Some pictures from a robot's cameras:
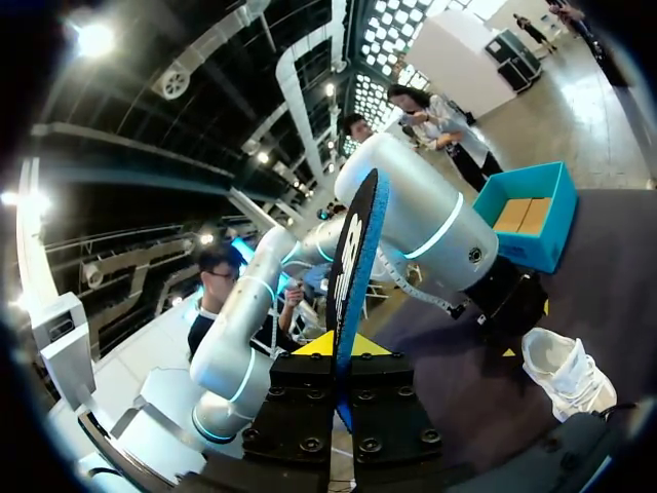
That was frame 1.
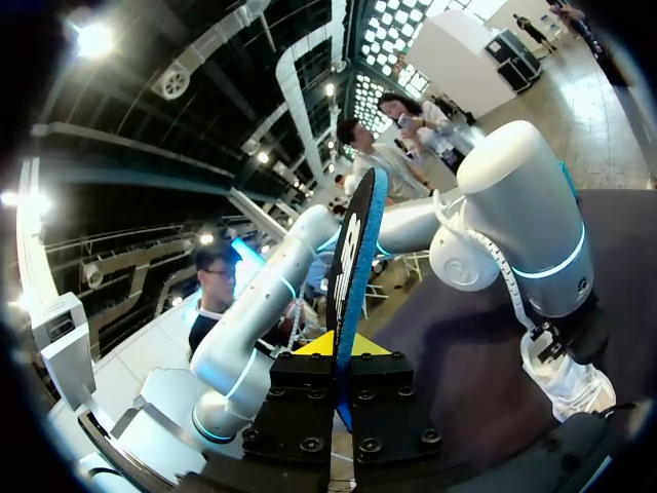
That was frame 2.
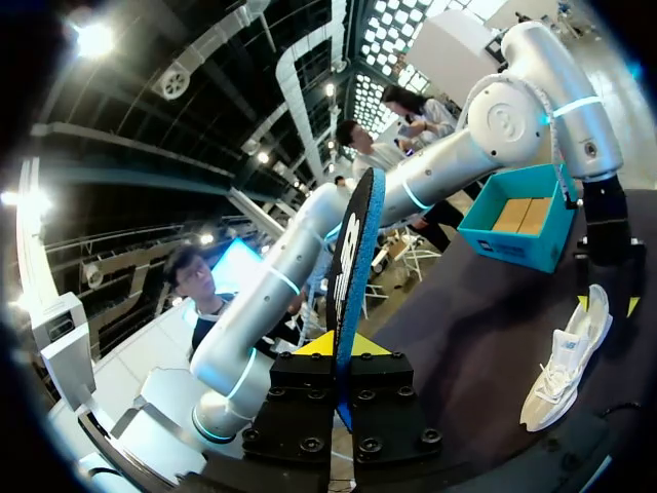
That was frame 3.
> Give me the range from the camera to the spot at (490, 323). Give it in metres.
0.5 meters
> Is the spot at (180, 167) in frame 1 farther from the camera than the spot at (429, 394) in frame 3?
yes
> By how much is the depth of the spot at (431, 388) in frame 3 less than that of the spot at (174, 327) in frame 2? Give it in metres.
1.7 meters
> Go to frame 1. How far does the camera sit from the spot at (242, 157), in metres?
5.2 meters
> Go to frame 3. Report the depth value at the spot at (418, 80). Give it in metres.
4.7 meters
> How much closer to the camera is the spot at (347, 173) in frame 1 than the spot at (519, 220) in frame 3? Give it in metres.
0.4 meters
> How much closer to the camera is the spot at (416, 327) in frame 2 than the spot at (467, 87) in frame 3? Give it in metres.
2.9 meters
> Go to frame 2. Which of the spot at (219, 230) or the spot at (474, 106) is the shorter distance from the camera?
the spot at (474, 106)
